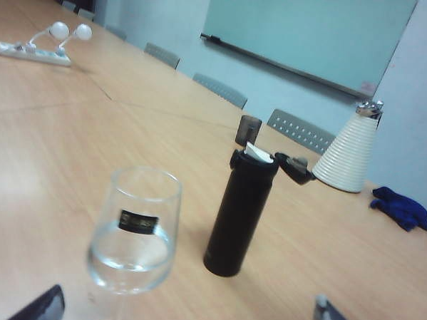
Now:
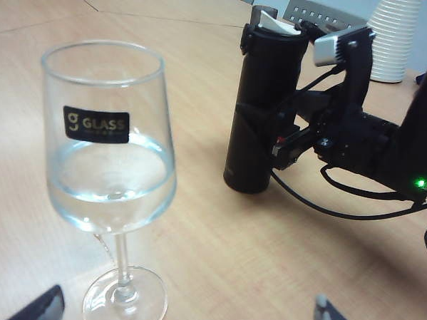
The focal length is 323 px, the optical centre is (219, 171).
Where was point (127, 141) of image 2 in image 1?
[150, 233]
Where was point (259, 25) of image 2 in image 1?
[245, 152]
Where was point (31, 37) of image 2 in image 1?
[52, 116]
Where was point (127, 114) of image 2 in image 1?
[157, 218]
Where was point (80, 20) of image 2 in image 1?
[95, 106]
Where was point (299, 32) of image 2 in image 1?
[272, 160]
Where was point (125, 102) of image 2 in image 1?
[157, 211]
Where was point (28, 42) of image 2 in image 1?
[49, 120]
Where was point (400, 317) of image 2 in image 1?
out of view
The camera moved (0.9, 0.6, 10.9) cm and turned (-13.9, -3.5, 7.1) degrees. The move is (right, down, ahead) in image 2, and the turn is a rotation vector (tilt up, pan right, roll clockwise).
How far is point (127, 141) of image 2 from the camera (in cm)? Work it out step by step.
Same point in image 1: (150, 233)
Lens distortion: small
Without the rotation = (150, 233) rotated by (13.9, 3.5, -7.1) degrees = (175, 160)
Disparity in x = 175 - 127 = 48 px
Pixels from centre = 175 - 219 = -44 px
Depth = (focal length · move right - pixels from centre · move ahead) / disparity = (323 · 0.9 - (-44) · 10.9) / 48 = (290.7 - (-479.6)) / 48 = 770.3 / 48 = 16.0 cm
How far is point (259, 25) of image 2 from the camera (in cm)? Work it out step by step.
Same point in image 1: (245, 152)
Lens distortion: small
Without the rotation = (245, 152) rotated by (13.9, 3.5, -7.1) degrees = (259, 66)
Disparity in y = 66 - 25 = 41 px
Pixels from centre = 66 - 171 = -105 px
Depth = (focal length · move down - pixels from centre · move ahead) / disparity = (323 · 0.6 - (-105) · 10.9) / 41 = (193.8 - (-1144.5)) / 41 = 1338.3 / 41 = 32.6 cm
